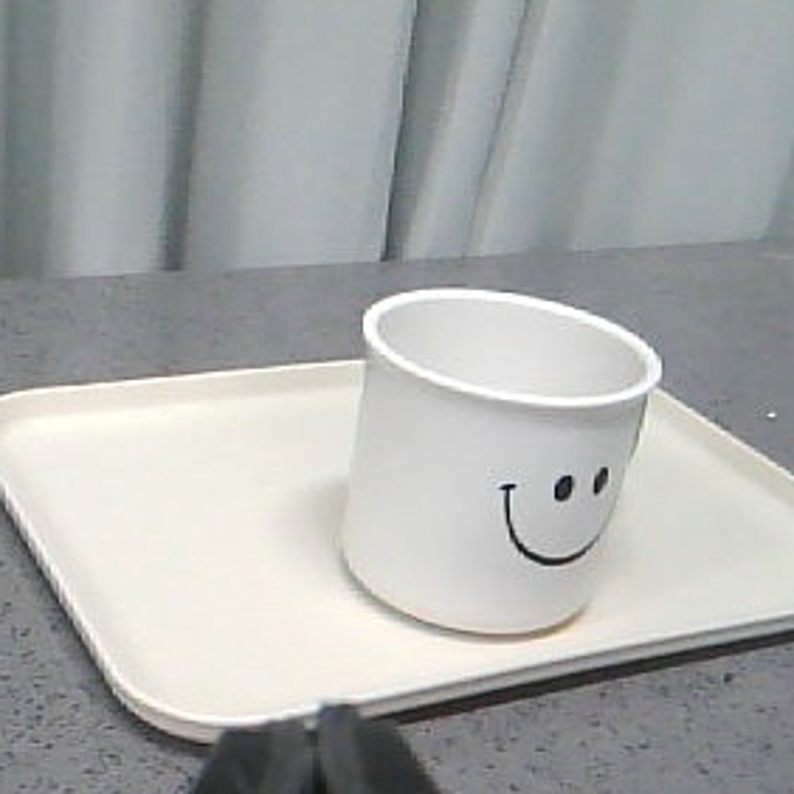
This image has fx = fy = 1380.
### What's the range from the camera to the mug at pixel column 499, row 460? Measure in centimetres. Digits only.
40.2

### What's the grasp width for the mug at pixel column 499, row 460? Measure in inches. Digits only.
3.3

